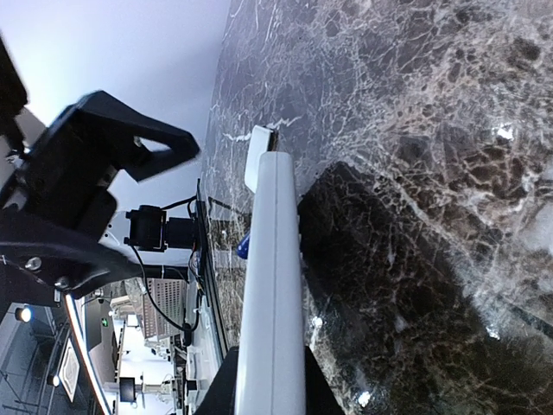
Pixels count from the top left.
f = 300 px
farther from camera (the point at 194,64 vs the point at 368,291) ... point at 194,64
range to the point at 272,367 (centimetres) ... 6.2
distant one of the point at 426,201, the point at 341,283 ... point at 341,283
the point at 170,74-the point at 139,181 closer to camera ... point at 139,181
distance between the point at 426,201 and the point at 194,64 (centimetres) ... 68.9
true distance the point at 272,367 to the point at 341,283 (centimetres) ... 5.8
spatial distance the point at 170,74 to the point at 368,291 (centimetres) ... 68.9
